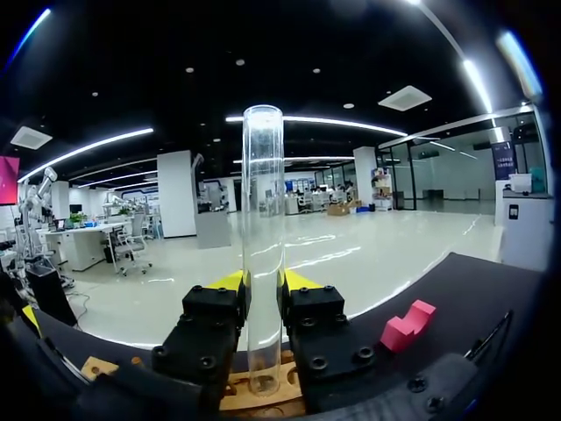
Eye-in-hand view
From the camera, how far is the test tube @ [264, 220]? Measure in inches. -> 3.6 in.
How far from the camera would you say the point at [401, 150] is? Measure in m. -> 5.005 m.
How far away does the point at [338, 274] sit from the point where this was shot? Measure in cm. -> 200.0 cm.
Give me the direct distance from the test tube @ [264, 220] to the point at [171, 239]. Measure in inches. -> 197.1 in.
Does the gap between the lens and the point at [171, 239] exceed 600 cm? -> No.
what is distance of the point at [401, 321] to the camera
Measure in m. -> 0.156 m.
